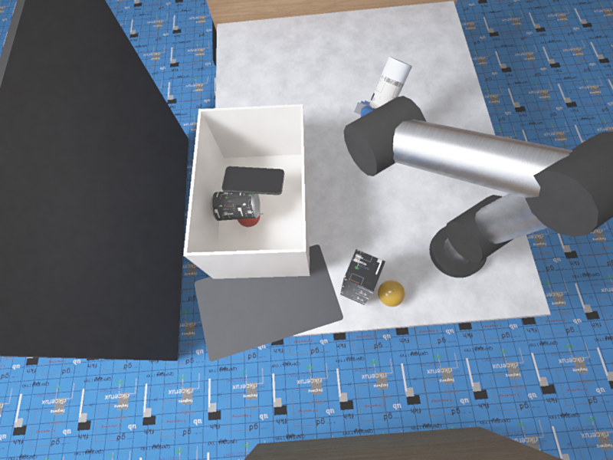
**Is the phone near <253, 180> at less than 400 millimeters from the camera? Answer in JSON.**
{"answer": false}

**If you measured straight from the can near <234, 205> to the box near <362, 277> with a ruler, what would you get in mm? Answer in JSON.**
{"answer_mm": 357}

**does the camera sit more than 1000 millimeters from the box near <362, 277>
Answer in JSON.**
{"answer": false}

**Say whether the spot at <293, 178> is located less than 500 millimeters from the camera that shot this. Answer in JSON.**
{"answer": false}

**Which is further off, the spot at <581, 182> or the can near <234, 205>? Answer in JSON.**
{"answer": "can near <234, 205>"}

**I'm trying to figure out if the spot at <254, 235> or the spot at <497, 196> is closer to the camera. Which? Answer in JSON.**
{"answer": "spot at <497, 196>"}

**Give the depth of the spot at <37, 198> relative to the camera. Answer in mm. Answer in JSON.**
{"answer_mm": 836}

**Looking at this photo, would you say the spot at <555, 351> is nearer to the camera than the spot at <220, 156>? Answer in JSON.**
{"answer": false}

